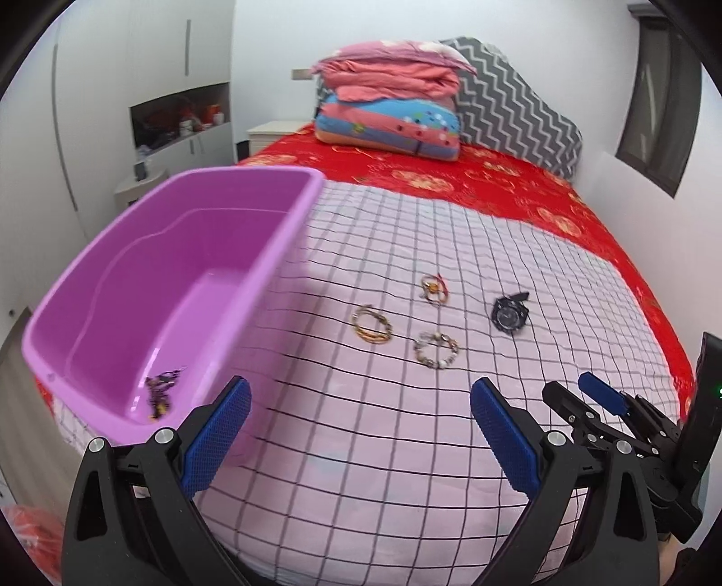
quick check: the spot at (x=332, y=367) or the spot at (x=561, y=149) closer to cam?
The spot at (x=332, y=367).
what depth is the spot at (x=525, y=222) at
Approx. 75.3 cm.
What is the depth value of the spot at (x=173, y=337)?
Approx. 33.8 cm.
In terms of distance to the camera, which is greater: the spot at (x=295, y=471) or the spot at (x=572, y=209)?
The spot at (x=572, y=209).
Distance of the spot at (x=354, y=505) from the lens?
Approx. 23.0 cm.
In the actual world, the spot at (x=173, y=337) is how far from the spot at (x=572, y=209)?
Approx. 156.0 cm.
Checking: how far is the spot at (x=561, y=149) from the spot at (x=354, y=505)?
Approx. 209.5 cm.
